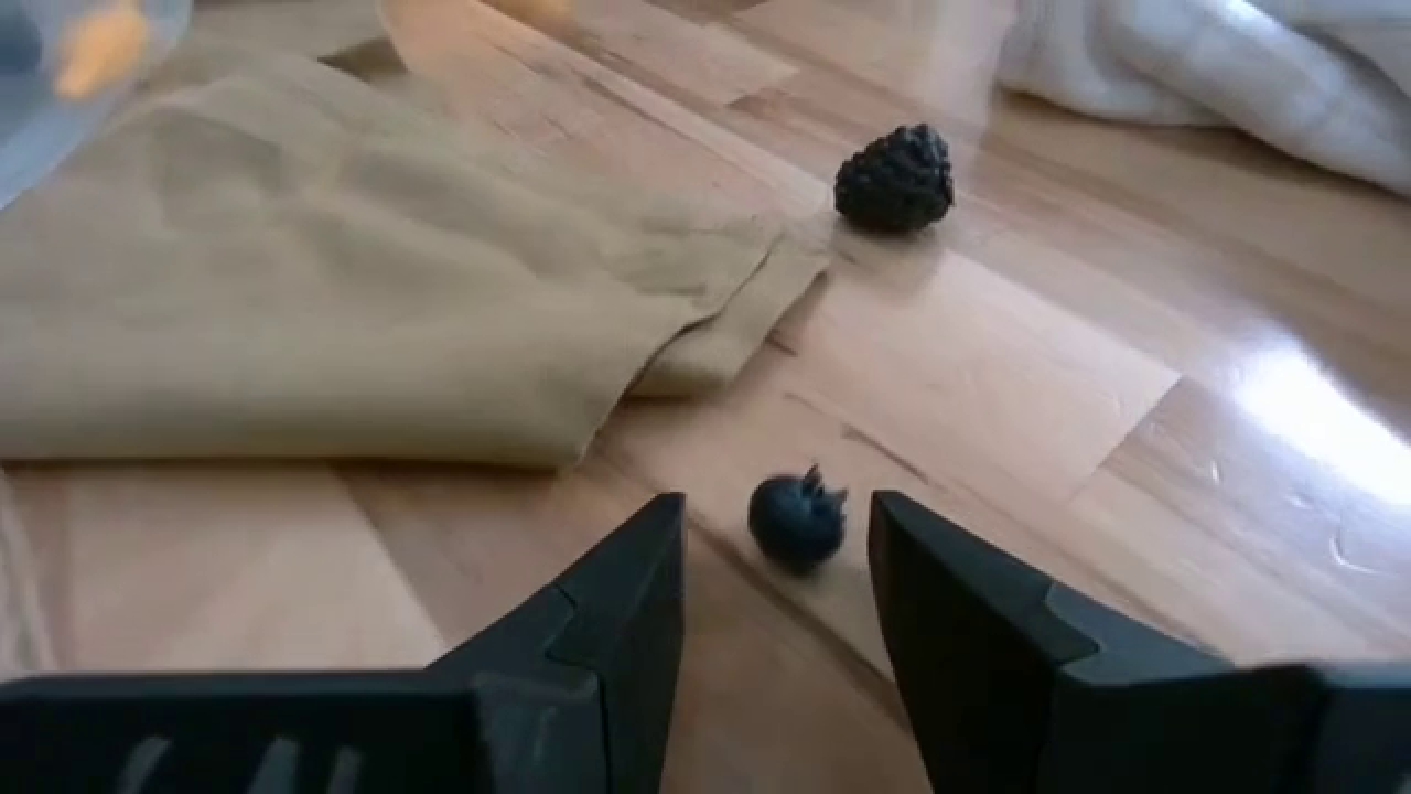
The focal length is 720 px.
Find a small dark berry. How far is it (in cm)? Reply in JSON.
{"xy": [794, 519], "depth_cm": 10.7}
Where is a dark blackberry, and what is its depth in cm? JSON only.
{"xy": [894, 177], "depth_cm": 15.9}
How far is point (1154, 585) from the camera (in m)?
0.110
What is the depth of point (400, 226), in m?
0.167
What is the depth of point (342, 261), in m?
0.159
